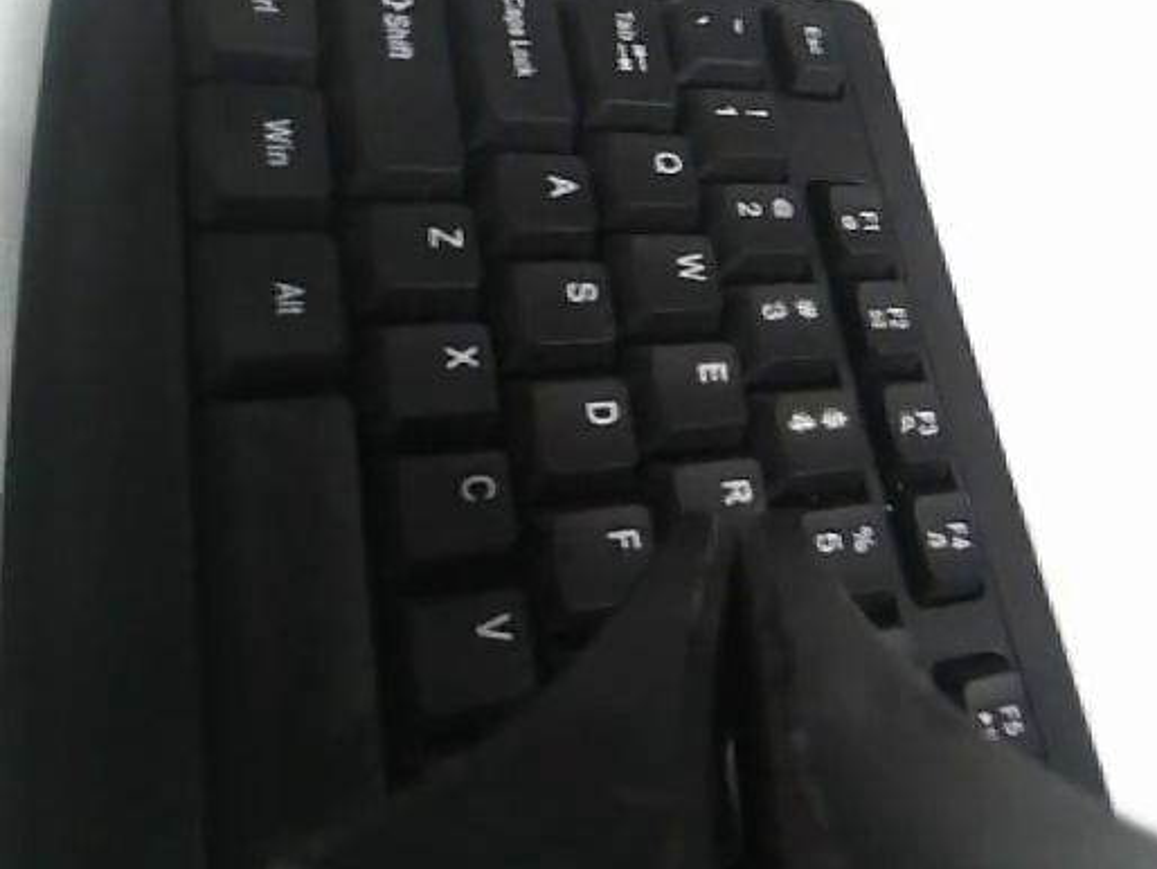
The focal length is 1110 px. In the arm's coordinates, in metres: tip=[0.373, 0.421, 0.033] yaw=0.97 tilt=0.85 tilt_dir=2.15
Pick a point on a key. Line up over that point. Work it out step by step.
Key: pixel (266, 289)
Going straight down, the gripper lands at: (576, 697)
Error right in the image ≈ -0.052 m
Error up in the image ≈ 0.046 m
Image right, in the arm's axes = (cos(yaw), sin(yaw)) = (cos(0.97), sin(0.97)) = (0.565, 0.825)
Image up, in the arm's axes = (-sin(yaw), cos(yaw)) = (-0.825, 0.565)
Move = error right * image right + error up * image up = -0.052 * (0.565, 0.825) + 0.046 * (-0.825, 0.565) = (-0.067, -0.017) m
New position = tip + move = (0.373, 0.421) + (-0.067, -0.017) = (0.306, 0.404) m
Length of the move = sqrt((-0.067)^2 + (-0.017)^2) = 0.069 m
Lined up before moving (within 0.02 m)? 0.069 >= 0.02, so no
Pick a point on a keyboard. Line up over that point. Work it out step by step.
Keyboard: pixel (442, 273)
Going straight down, the gripper lands at: (576, 697)
Error right in the image ≈ -0.030 m
Error up in the image ≈ 0.055 m
Image right, in the arm's axes = (cos(yaw), sin(yaw)) = (cos(0.97), sin(0.97)) = (0.565, 0.825)
Image up, in the arm's axes = (-sin(yaw), cos(yaw)) = (-0.825, 0.565)
Move = error right * image right + error up * image up = -0.030 * (0.565, 0.825) + 0.055 * (-0.825, 0.565) = (-0.062, 0.006) m
New position = tip + move = (0.373, 0.421) + (-0.062, 0.006) = (0.311, 0.427) m
Length of the move = sqrt((-0.062)^2 + 0.006^2) = 0.062 m
Lined up before moving (within 0.02 m)? 0.062 >= 0.02, so no
